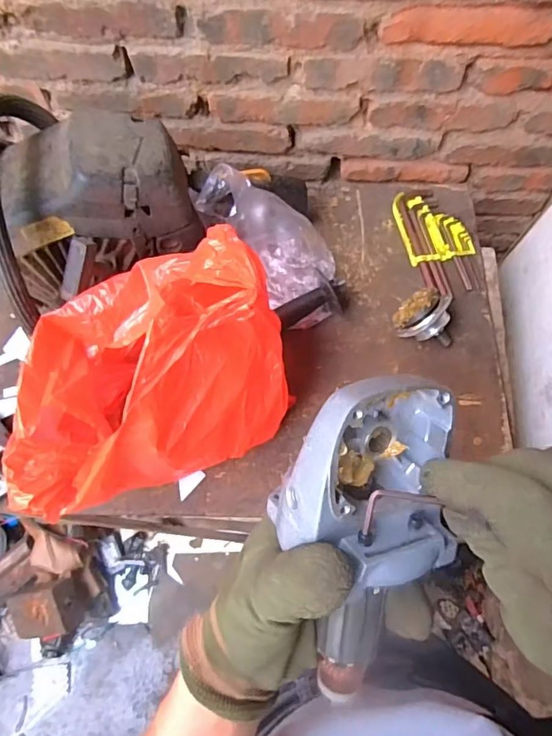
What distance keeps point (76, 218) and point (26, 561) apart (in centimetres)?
113.2

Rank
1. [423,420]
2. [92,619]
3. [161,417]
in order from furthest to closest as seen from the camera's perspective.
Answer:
[92,619] > [161,417] > [423,420]

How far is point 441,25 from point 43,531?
1.327 m

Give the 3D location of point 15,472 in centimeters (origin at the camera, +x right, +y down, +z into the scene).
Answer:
(-24.0, 9.6, 44.6)

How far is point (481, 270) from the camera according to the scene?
0.655m

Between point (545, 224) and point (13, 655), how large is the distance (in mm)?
1602

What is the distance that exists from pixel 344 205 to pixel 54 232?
397 mm

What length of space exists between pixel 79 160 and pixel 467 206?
0.514 metres

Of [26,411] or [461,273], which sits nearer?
[26,411]

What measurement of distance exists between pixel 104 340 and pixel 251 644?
366mm

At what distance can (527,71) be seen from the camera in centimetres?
67.5

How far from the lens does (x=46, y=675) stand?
1.277 m

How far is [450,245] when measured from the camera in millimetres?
660

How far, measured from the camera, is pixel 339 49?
0.660 m

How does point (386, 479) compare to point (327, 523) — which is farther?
point (386, 479)

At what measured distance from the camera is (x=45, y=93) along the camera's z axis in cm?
76.4

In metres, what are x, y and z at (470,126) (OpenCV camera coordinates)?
(0.308, -0.383, 0.766)

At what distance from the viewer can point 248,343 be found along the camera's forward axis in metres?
0.456

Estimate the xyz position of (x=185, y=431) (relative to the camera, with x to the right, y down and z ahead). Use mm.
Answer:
(-81, 57, 432)

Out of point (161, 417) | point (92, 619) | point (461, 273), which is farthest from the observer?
point (92, 619)

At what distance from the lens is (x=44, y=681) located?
1273 millimetres

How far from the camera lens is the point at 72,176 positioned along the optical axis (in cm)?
49.5

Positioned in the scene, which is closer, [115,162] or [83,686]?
[115,162]
